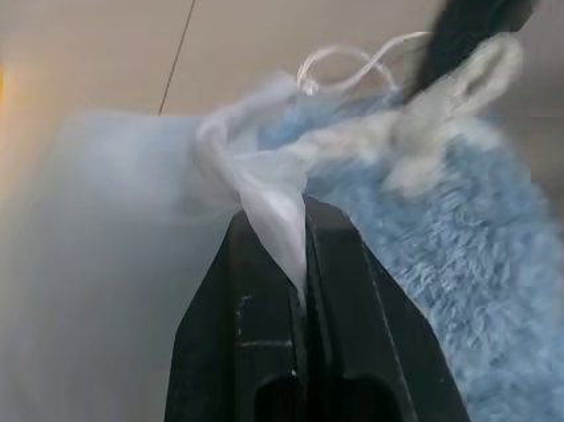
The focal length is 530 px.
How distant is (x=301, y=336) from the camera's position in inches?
2.58

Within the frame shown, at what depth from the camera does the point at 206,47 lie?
0.261m

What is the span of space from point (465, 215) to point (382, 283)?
0.135 ft

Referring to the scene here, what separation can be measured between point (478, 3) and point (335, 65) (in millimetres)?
132

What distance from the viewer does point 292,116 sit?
0.105 m

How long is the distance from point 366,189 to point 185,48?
194mm

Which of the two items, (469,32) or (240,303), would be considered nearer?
(240,303)

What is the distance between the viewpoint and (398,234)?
0.327ft

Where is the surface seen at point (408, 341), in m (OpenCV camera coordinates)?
(0.015, 0.015, 0.064)

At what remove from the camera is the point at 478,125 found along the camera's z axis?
105mm

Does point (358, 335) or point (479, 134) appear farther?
point (479, 134)

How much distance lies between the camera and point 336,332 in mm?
62

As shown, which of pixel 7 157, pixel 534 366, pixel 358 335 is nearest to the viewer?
pixel 358 335

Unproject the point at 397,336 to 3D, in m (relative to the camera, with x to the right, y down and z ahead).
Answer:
(0.013, 0.015, 0.064)

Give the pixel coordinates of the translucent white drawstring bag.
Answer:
[73, 301]

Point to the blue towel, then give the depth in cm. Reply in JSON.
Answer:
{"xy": [511, 288], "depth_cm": 9.9}

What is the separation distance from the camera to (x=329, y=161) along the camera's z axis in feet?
0.323

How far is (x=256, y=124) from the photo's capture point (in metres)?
0.101
